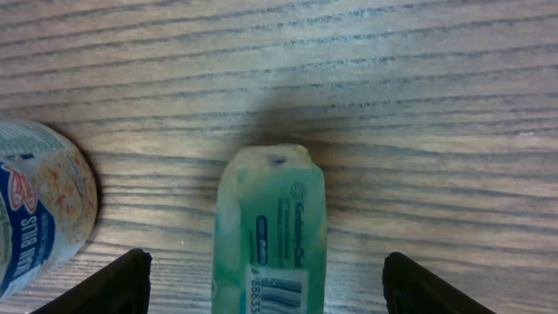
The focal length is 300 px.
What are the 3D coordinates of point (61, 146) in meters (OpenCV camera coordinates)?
(-0.086, -0.004, 0.116)

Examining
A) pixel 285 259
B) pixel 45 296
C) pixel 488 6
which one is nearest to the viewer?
pixel 285 259

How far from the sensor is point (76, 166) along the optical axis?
11.6 centimetres

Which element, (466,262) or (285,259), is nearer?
(285,259)

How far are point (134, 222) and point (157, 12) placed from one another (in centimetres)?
8.9

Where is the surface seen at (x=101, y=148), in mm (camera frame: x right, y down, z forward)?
(-77, -4, 127)

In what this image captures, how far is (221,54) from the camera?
0.389 ft

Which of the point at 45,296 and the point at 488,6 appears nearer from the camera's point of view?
the point at 488,6

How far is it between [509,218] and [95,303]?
140 millimetres

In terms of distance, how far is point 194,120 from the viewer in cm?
12.2

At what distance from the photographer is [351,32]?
0.373 ft

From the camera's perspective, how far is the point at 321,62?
0.12 meters

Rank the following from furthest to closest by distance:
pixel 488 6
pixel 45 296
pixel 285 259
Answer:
pixel 45 296 → pixel 488 6 → pixel 285 259

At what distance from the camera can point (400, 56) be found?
0.11 m

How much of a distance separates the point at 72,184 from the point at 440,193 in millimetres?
141

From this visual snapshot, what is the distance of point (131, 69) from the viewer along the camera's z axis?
0.401 feet

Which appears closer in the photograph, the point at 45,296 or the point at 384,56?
the point at 384,56

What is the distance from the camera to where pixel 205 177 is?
125 mm

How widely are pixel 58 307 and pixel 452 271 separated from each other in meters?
0.13

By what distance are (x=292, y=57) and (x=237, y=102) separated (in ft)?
0.09

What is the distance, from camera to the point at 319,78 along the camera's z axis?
11.6cm

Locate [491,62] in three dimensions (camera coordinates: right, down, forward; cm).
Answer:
(7.9, -3.5, 11.0)
